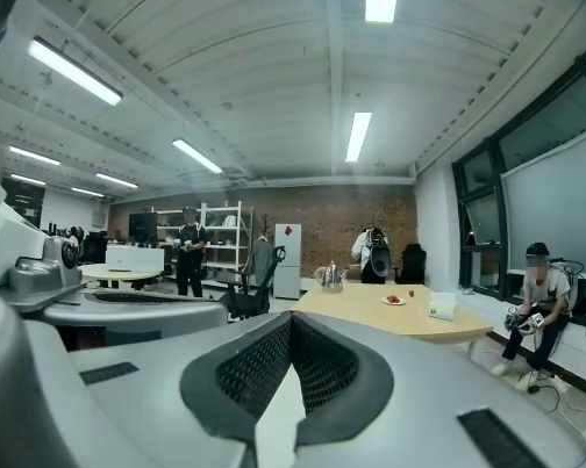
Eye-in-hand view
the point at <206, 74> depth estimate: 1.39 m
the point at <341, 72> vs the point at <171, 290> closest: the point at <341, 72>
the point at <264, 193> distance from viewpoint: 4.26 m
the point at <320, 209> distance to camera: 3.95 m
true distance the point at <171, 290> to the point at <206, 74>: 3.95 m
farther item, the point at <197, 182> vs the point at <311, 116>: the point at <197, 182>
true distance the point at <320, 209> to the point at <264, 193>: 1.44 m
